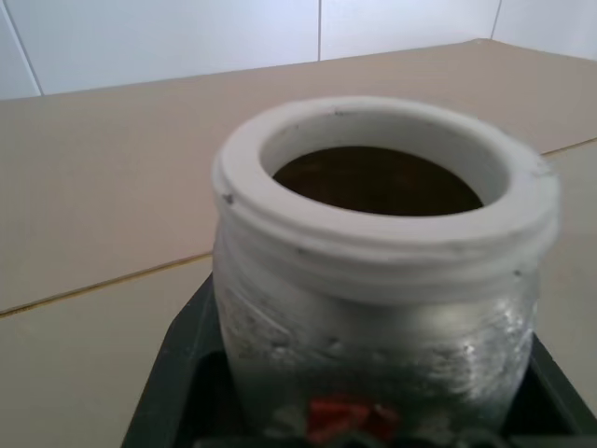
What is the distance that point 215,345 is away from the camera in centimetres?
6.2

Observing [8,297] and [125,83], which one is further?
[125,83]

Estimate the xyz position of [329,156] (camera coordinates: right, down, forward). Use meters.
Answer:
(0.006, -0.013, 0.069)

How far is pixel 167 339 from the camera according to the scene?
63 mm

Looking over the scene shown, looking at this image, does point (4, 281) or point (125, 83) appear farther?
point (125, 83)

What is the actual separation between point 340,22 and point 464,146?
0.609 meters

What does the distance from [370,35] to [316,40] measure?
0.103 metres

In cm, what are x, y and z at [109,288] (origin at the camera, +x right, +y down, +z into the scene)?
(-9.3, 3.1, 18.0)

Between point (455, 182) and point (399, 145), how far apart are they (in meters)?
0.012

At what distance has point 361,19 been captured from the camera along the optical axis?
23.40 inches

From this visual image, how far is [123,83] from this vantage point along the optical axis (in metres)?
0.502

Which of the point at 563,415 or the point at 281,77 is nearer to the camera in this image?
the point at 563,415

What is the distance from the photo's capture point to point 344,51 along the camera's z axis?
0.612 m

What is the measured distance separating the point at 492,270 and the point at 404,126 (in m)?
0.028

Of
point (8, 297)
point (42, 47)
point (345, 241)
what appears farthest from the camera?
point (42, 47)

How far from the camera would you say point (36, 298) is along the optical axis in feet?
0.571

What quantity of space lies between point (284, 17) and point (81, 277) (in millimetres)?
499

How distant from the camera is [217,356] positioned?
0.203 ft

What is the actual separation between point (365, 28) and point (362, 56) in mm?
43

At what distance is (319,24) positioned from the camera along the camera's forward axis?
1.870ft

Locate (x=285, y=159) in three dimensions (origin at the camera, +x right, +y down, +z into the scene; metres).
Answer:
(-0.002, -0.012, 0.065)

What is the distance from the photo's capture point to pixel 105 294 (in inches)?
6.96

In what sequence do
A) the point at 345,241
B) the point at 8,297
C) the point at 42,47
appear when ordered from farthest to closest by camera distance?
the point at 42,47 > the point at 8,297 > the point at 345,241
